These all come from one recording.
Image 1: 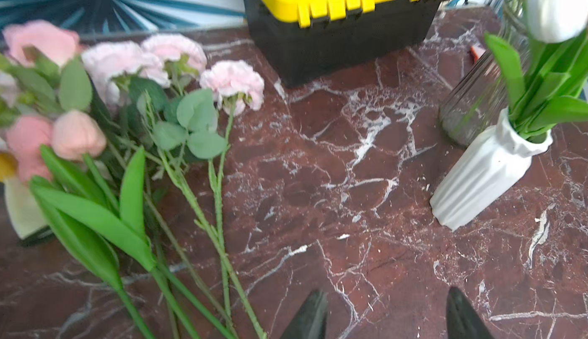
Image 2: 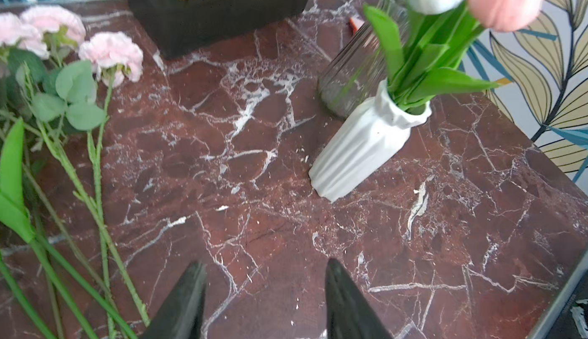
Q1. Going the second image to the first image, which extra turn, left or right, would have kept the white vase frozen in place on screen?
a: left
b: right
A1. b

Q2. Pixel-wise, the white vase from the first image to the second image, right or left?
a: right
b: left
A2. b

